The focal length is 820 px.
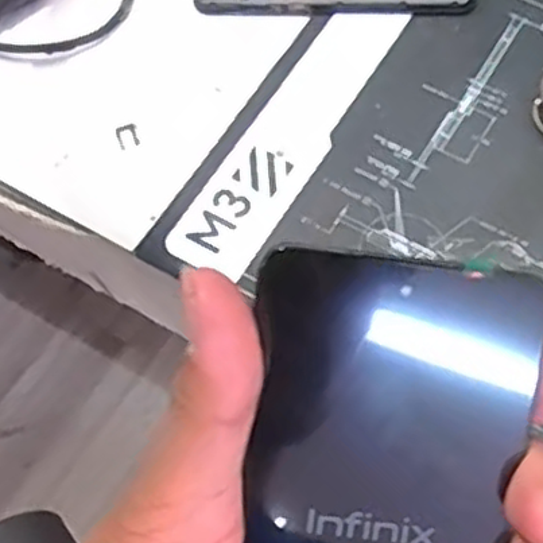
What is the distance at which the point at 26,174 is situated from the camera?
0.449 m

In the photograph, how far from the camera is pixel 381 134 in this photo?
1.422 ft

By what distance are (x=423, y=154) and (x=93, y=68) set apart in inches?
7.31

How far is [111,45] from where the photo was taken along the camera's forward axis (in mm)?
479

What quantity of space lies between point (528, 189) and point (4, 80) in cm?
28.8

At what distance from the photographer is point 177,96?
0.459 m

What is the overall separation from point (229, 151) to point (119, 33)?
10.2 centimetres

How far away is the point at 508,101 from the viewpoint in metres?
0.434

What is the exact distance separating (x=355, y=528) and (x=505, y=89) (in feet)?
0.980

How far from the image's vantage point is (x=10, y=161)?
1.489 ft

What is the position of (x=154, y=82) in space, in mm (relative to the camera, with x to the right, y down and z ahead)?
(-61, -100, 463)

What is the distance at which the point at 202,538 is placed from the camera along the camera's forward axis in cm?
19.7

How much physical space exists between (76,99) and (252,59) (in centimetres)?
9.6

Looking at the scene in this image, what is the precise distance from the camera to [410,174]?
0.422 meters

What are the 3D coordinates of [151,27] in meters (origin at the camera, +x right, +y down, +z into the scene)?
(-0.064, -0.134, 0.480)

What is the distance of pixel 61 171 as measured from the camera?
44.9cm

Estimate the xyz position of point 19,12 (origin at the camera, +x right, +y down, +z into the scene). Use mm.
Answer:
(-137, -142, 493)
